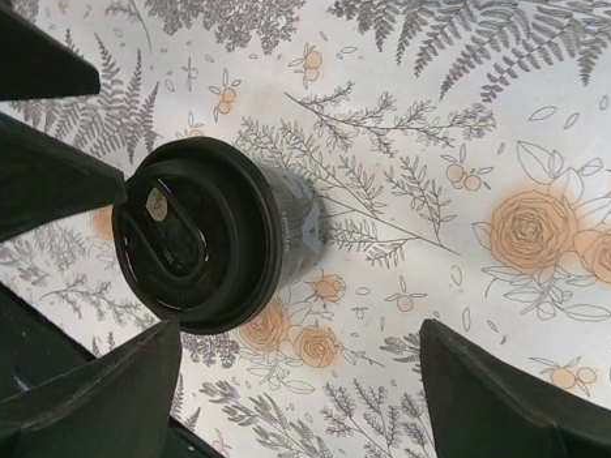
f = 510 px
The surface at (222, 125) has a depth from the camera of 336 mm.
Between the surface at (324, 142) and the surface at (139, 325), the distance is 200 mm.
Seen from the camera, the surface at (75, 313) lies at a depth of 412 mm.
